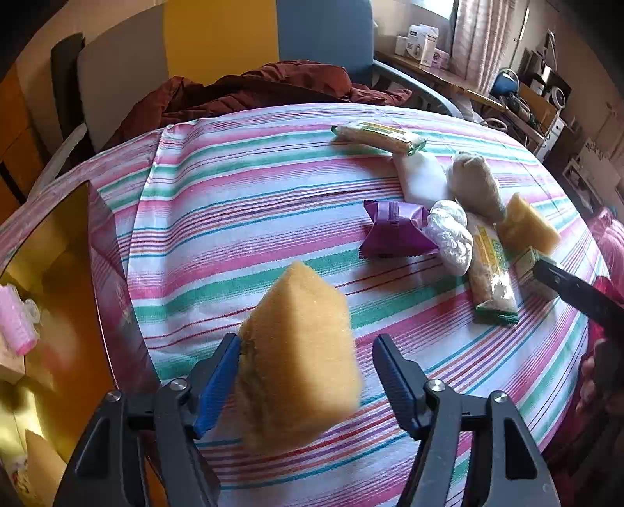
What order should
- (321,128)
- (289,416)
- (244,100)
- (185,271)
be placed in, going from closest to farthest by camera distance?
(289,416) → (185,271) → (321,128) → (244,100)

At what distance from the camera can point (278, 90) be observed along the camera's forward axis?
0.35 meters

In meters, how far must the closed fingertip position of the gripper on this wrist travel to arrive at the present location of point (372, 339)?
0.04

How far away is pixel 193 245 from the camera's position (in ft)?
0.57

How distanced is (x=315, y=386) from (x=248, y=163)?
0.22 meters

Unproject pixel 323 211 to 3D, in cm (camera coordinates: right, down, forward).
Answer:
(1.4, -5.1, 19.6)

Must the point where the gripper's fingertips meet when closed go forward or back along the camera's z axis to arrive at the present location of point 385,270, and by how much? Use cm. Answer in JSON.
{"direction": "forward", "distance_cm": 4.0}

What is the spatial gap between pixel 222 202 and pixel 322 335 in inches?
6.11

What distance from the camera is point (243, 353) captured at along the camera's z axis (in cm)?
11.5

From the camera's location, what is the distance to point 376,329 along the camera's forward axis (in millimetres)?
147

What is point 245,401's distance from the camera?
0.344 feet

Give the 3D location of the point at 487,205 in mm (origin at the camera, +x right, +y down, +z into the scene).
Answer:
(174, -65, 176)

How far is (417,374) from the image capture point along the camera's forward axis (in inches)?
3.14

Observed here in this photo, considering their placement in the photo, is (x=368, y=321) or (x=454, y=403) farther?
(x=368, y=321)

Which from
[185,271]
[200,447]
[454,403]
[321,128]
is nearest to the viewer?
[454,403]

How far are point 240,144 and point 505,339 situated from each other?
0.33 m

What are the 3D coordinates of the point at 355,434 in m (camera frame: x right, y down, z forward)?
(0.028, 0.092, 0.113)

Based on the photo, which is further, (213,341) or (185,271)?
(185,271)

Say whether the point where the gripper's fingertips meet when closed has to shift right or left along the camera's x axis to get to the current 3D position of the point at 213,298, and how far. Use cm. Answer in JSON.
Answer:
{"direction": "left", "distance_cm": 6.1}

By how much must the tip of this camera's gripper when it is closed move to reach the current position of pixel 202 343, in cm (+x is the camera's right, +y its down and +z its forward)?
(-6.4, 0.9, 0.5)

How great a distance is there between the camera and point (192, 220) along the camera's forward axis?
18.5 centimetres

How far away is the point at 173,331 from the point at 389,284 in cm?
15.4

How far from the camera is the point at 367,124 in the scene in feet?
0.79

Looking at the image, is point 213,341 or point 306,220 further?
point 306,220

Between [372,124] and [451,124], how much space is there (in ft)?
0.86

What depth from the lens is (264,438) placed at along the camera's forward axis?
0.09 metres

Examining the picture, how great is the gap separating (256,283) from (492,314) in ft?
0.60
